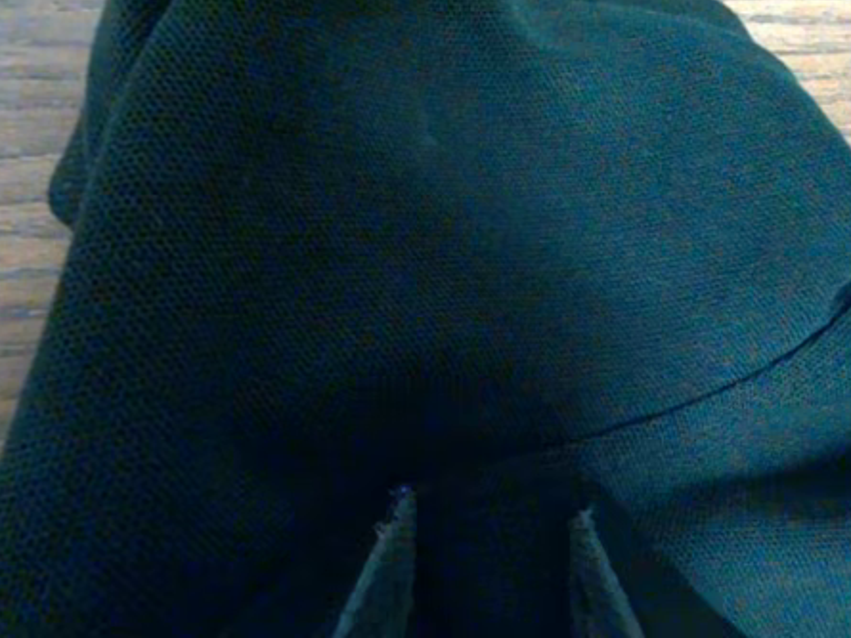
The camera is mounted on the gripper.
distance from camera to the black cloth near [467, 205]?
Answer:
0.106 meters
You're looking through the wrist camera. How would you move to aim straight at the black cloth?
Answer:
left: 0.002 meters, up: 0.039 meters
